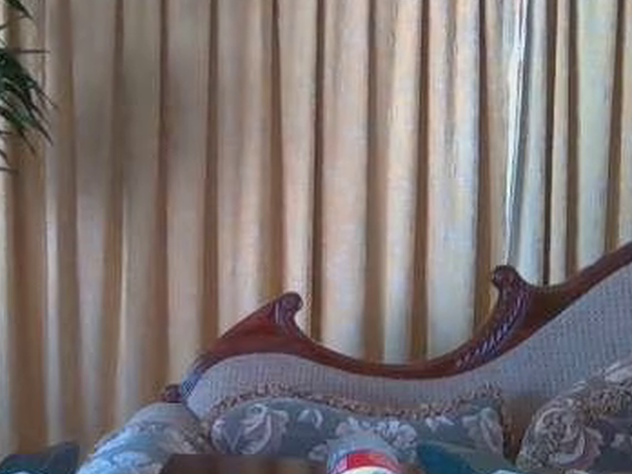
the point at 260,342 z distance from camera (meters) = 1.915
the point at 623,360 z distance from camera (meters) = 1.762
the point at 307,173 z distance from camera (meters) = 2.463
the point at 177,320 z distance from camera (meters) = 2.481
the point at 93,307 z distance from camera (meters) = 2.461
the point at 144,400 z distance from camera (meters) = 2.469
